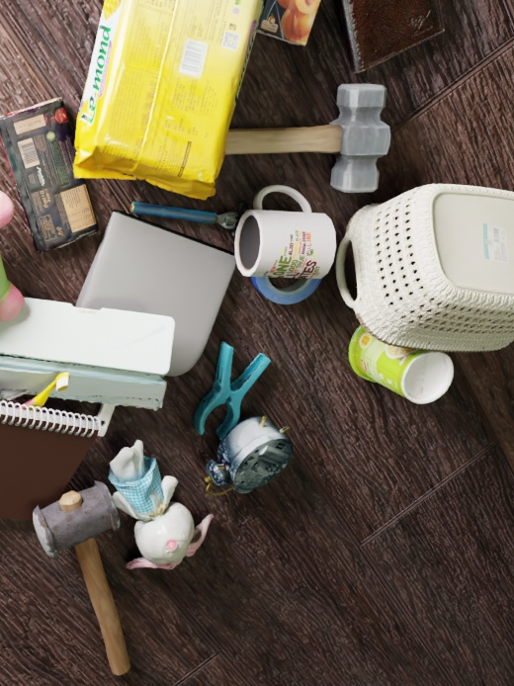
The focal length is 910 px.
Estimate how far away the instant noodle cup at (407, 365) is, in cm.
113.1
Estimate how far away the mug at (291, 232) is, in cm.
102.2
